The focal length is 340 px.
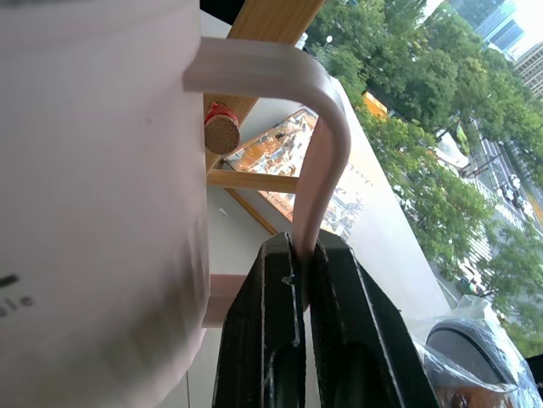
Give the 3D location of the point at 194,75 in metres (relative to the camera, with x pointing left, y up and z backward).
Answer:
(0.013, 0.023, -0.060)

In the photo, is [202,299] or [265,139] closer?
[202,299]

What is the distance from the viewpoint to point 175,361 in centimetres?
9.8

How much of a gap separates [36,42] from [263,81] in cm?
3.4

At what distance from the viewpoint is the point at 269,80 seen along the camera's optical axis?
0.198 feet

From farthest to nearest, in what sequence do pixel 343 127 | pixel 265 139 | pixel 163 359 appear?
pixel 265 139 → pixel 163 359 → pixel 343 127

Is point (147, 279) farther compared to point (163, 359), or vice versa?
point (163, 359)

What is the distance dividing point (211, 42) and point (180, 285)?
54 millimetres

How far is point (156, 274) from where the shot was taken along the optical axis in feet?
0.23

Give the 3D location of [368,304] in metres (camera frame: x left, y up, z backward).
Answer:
(-0.020, -0.019, -0.064)

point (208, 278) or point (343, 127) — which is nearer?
point (343, 127)

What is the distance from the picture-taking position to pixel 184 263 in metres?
0.08

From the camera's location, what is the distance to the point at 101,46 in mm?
44

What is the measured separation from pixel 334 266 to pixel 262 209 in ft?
0.76

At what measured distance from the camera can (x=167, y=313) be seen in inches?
3.18

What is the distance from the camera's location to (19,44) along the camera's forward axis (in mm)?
39

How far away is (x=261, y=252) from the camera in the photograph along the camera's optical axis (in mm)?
80

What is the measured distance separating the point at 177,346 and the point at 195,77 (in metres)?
0.07

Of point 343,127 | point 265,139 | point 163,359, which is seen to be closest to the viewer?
point 343,127

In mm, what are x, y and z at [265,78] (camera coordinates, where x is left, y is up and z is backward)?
(0, 23, -60)

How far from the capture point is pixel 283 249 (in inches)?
3.08

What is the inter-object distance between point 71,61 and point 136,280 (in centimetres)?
4.3

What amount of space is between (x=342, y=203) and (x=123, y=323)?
1.211ft
